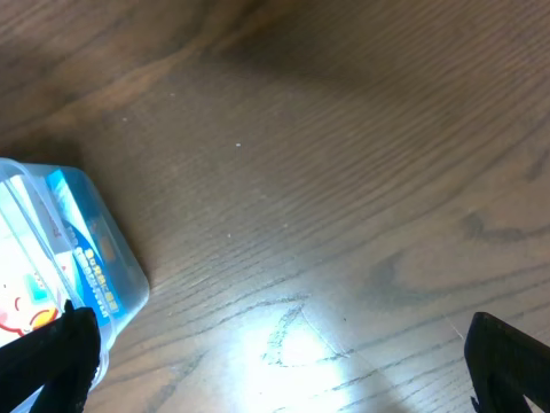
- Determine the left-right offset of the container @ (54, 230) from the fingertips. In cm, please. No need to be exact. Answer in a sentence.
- The lateral move that lines the hand up with the container @ (54, 230) is 13 centimetres to the left.
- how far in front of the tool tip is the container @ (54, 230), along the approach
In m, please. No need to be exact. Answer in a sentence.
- In the gripper's forward direction, the gap from the tips to the container @ (54, 230) measures 0.12 metres.
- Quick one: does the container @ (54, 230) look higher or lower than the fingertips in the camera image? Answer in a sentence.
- The container @ (54, 230) is higher in the camera image.
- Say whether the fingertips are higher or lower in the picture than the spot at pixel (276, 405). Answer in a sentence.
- In the picture, the fingertips appear higher than the spot at pixel (276, 405).
